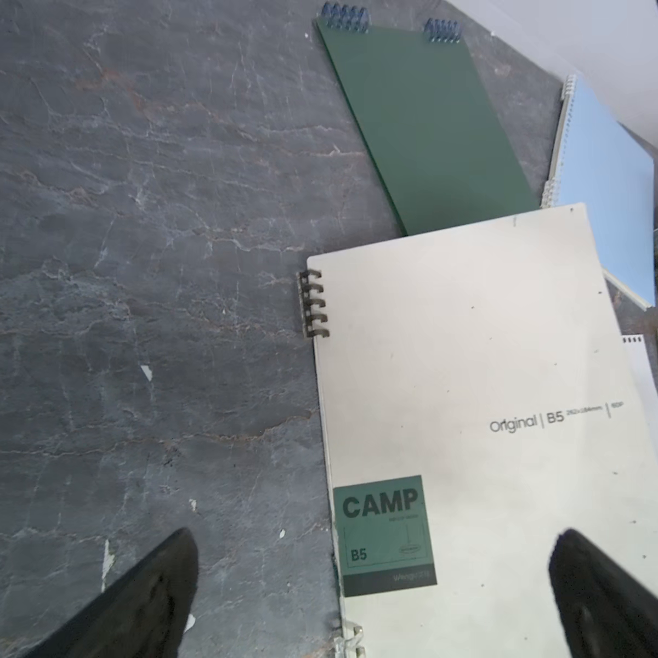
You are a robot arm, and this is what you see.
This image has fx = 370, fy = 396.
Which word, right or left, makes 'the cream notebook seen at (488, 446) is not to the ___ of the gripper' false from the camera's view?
Right
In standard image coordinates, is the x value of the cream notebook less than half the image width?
No
